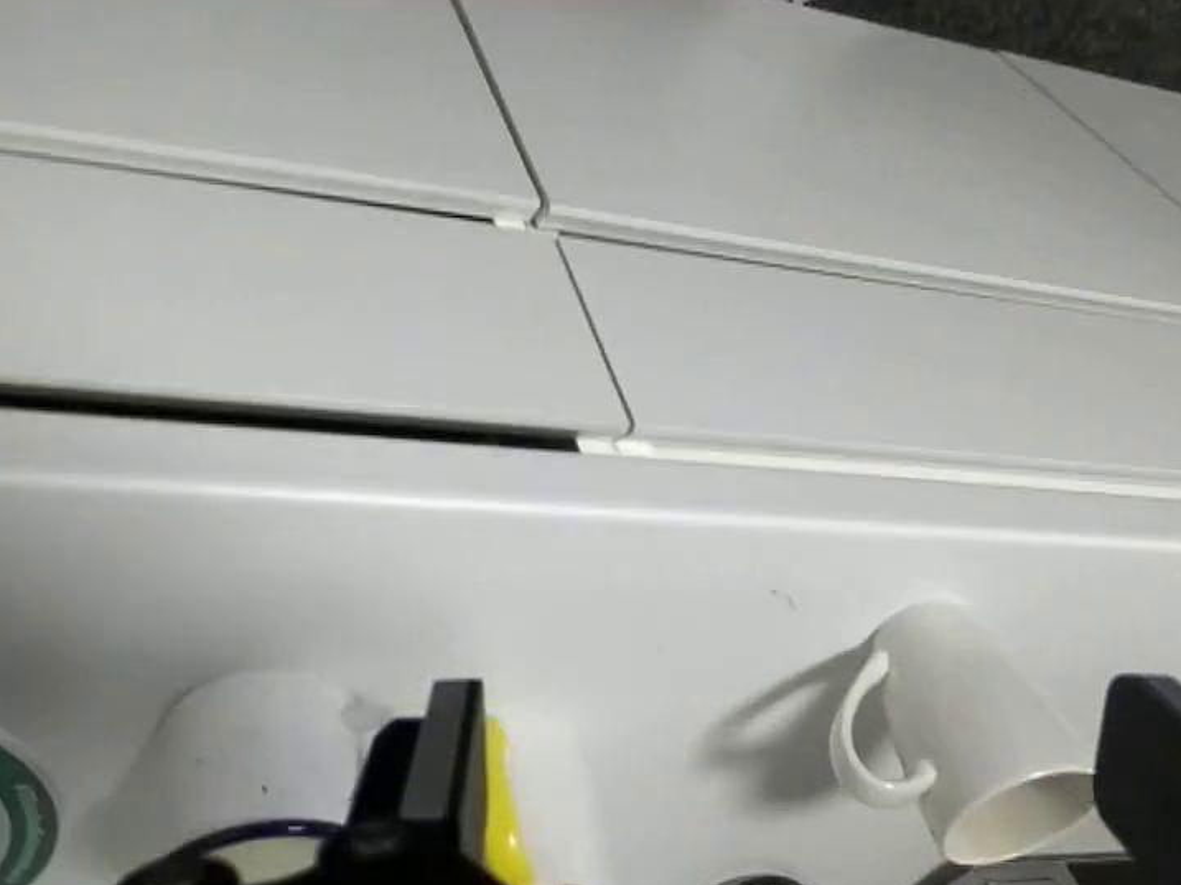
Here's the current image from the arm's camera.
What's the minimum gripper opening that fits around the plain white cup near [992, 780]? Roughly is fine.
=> ~105 millimeters
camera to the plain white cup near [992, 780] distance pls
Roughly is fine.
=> ~438 millimeters
